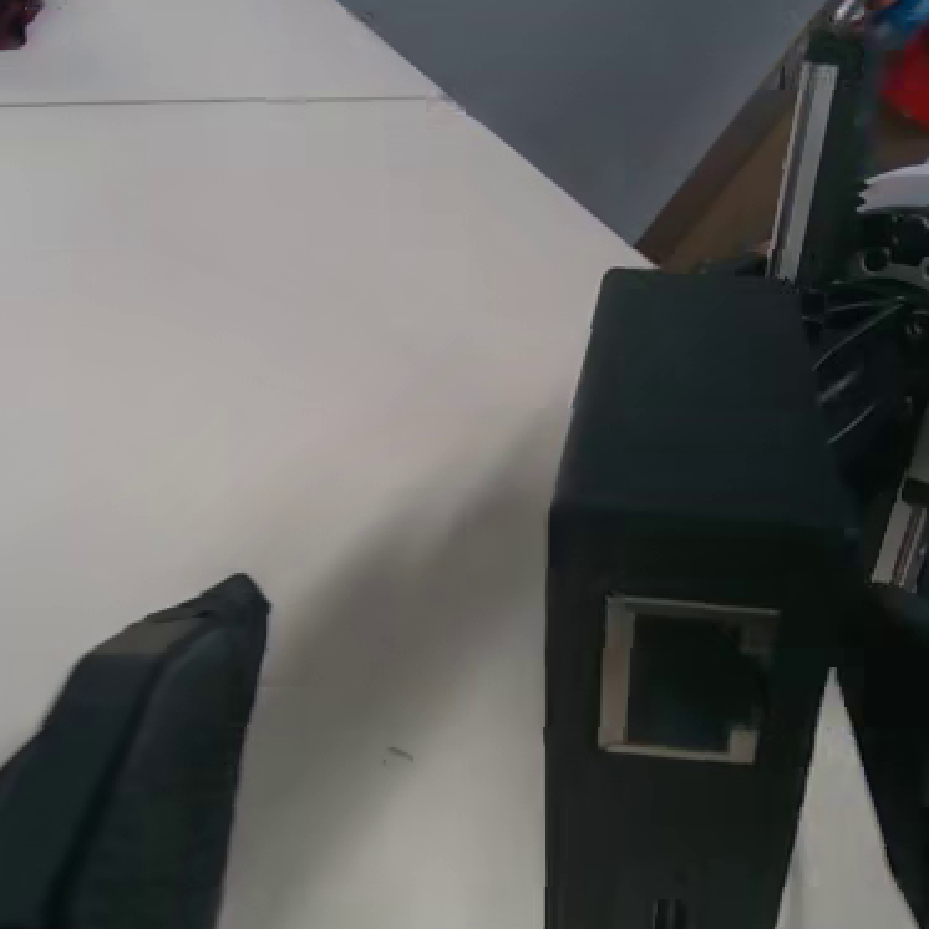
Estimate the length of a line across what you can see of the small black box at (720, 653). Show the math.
True span ≈ 2.4 cm
Edges: (545, 646), (831, 658)
Apparent span = sqrt((831 - 545)^2 + (658 - 646)^2) = 286 px
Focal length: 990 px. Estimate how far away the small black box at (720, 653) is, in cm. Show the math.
Distance = focal length * true span / apparent span = 990 * 2.4 / 286 = 8.3 cm
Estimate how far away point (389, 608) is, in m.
0.252
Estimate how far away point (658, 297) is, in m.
0.119
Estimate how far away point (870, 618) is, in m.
0.091
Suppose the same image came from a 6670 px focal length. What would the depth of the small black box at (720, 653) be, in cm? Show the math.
Distance = focal length * true span / apparent span = 6670 * 2.4 / 286 = 56.0 cm
